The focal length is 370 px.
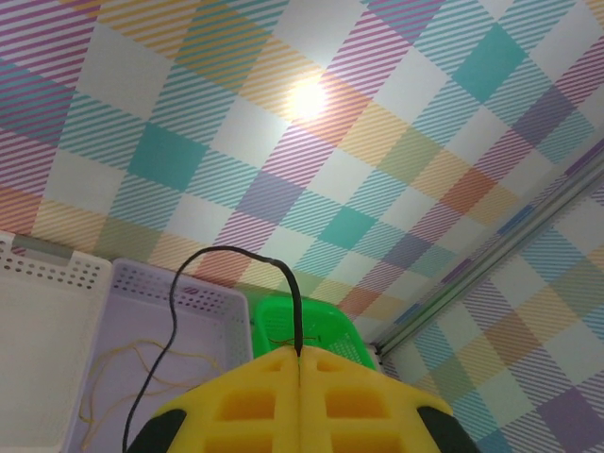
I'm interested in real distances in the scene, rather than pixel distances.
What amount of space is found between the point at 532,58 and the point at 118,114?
0.607 meters

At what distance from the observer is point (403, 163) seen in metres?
0.638

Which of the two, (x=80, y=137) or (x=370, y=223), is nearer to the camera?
(x=80, y=137)

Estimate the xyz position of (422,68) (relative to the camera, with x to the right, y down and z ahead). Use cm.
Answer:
(18.1, -22.9, 52.9)

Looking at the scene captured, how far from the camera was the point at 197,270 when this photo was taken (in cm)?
69.1

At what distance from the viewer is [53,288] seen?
0.602m

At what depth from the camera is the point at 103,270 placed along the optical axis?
60.6cm

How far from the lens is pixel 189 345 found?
67.1 centimetres

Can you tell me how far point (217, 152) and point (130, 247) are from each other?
0.231 metres

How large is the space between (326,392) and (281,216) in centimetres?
58.5

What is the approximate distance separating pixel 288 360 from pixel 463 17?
565mm

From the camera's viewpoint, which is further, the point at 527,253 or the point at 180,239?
the point at 527,253

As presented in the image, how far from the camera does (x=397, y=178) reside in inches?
25.84

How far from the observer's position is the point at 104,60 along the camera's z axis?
0.430 meters

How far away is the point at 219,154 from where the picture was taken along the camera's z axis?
54.5 cm

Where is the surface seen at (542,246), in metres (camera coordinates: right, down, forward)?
(0.531, 0.041, 0.794)

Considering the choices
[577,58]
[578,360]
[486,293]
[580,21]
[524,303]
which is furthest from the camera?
[486,293]
